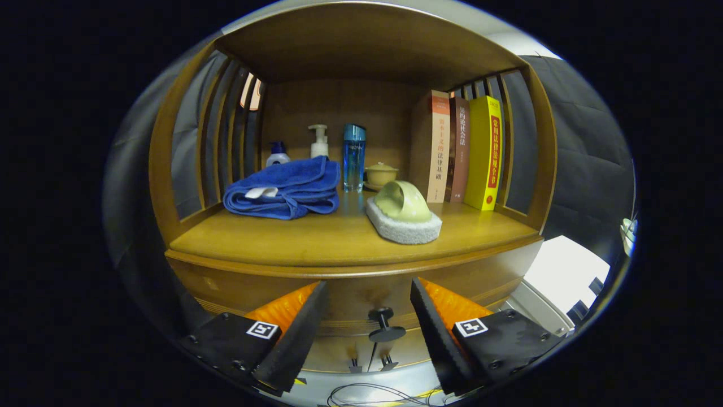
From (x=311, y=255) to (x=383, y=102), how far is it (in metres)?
0.476

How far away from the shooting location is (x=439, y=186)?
348 millimetres

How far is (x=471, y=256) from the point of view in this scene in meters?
0.170

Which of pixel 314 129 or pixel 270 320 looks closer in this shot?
pixel 270 320

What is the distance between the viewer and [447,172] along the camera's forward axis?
1.194ft

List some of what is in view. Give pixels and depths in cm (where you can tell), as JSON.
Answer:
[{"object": "black drawer knob", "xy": [384, 323]}, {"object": "pale green scrubber", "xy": [401, 212], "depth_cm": 19.2}, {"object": "yellow book", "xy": [486, 152], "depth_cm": 28.6}, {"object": "deep blue towel", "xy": [286, 191], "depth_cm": 24.2}, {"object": "honey-brown wooden countertop", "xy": [339, 240], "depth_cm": 19.3}]

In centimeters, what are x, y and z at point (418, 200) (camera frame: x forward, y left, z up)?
(19.6, -5.7, 1.3)

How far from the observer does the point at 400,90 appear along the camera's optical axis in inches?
16.23

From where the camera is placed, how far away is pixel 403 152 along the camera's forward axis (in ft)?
1.564

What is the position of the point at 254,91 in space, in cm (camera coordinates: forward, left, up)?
(30.9, 29.0, 35.4)

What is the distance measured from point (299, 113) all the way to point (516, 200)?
1225 millimetres

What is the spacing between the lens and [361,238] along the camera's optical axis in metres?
0.200

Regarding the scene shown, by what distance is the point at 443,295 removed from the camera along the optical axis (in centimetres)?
10.9

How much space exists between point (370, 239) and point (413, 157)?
1.072 ft

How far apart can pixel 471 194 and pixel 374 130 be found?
302 mm

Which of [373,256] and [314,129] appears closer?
[373,256]

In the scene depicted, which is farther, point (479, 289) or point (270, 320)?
point (479, 289)

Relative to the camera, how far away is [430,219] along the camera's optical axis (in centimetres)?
19.6
